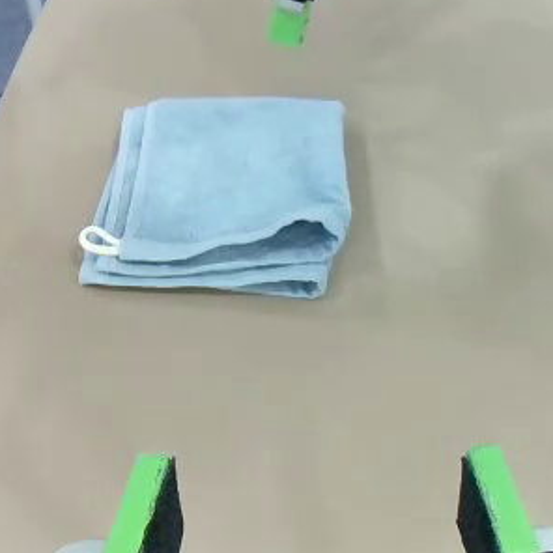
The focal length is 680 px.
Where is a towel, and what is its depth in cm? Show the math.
Location: (228, 193)
Edge pixels: (104, 186), (349, 201)
Apparent size = √((349 - 104)² + (201 - 186)²) = 245 px
Actual size ≈ 18.9 cm
Distance from the camera = focal length × actual size / apparent size = 680 × 18.9 / 245 = 52.5 cm
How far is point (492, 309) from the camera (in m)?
0.466
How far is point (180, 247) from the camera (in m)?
0.473
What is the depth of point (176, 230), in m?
0.486
